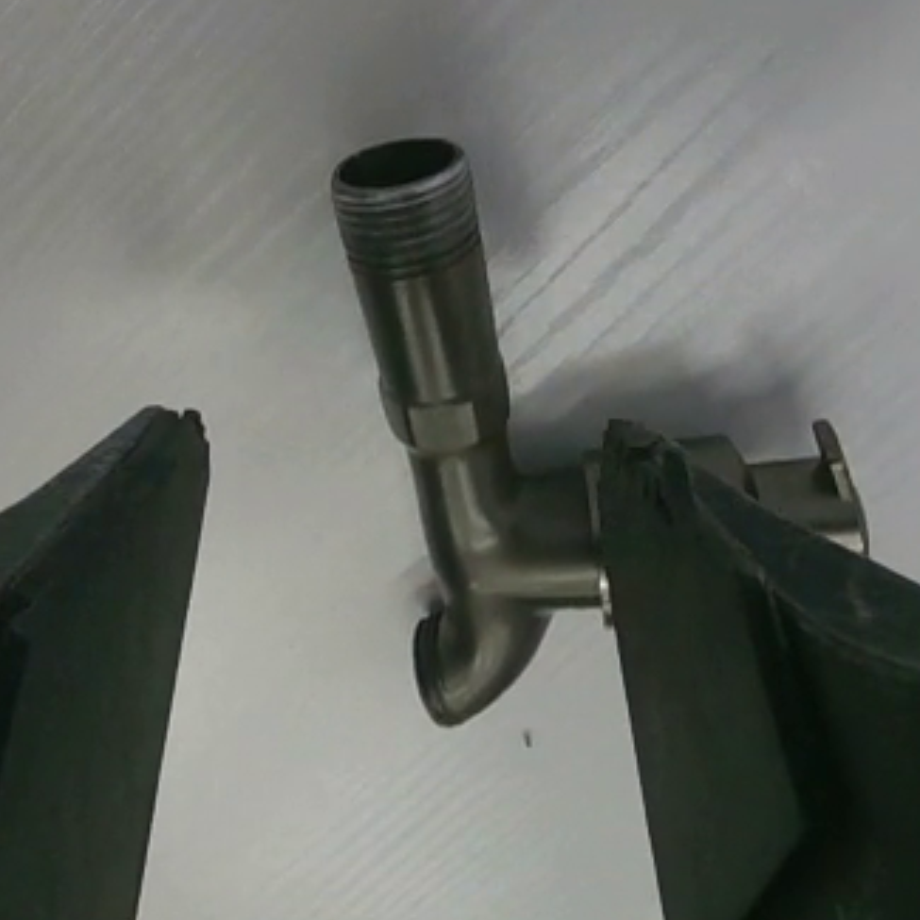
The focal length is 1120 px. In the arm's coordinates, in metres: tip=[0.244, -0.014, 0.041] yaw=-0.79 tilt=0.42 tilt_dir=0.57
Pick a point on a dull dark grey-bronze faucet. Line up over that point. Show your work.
Dull dark grey-bronze faucet: at (510, 533)
Spot straight below the gripper: (387, 384)
Offset right in the image ≈ 0.019 m
Offset up in the image ≈ -0.027 m
Image right, in the arm's axes = (cos(yaw), sin(yaw)) = (cos(-0.79), sin(-0.79)) = (0.704, -0.710)
Image up, in the arm's axes = (-sin(yaw), cos(yaw)) = (0.710, 0.704)
Move = offset right × image right + offset up × image up = 0.019 × (0.704, -0.710) + (-0.027) × (0.710, 0.704) = (-0.006, -0.032) m
New position = tip + move = (0.244, -0.014) + (-0.006, -0.032) = (0.238, -0.046) m
Distance to move = √((-0.006)² + (-0.032)²) = 0.033 m
Lined up before moving (within 0.02 m)? 0.033 ≥ 0.02, so no
